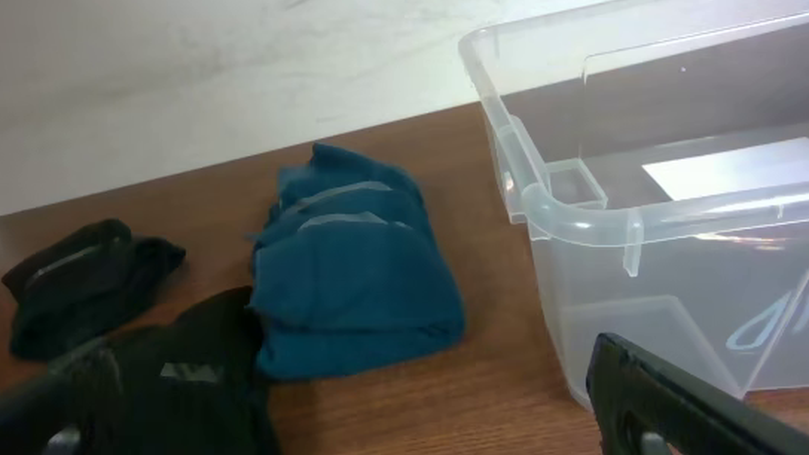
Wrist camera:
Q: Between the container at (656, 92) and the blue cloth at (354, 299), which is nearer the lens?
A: The blue cloth.
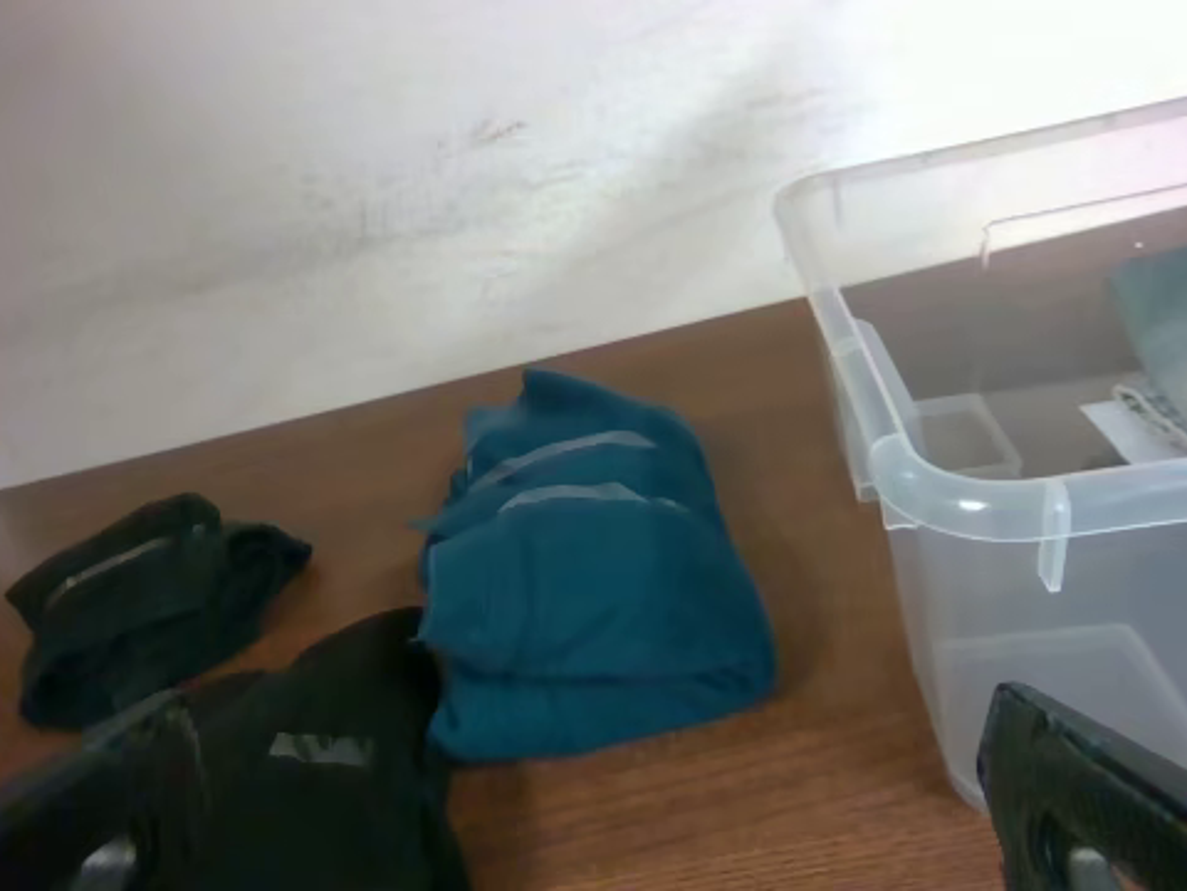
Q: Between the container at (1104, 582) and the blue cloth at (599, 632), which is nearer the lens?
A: The container.
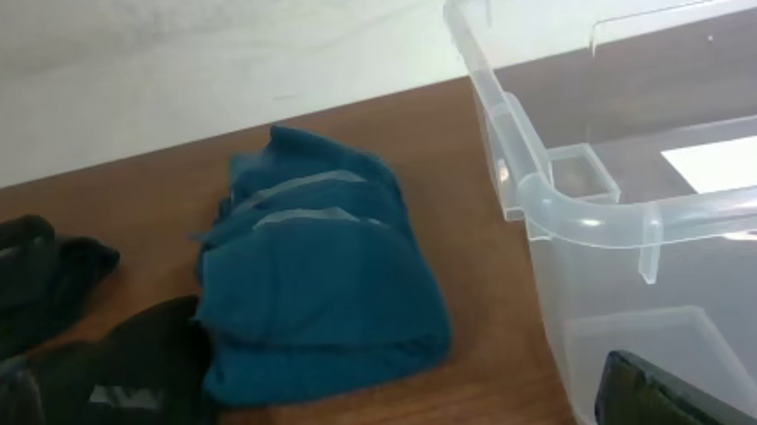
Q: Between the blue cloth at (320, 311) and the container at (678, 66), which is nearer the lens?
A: The blue cloth.
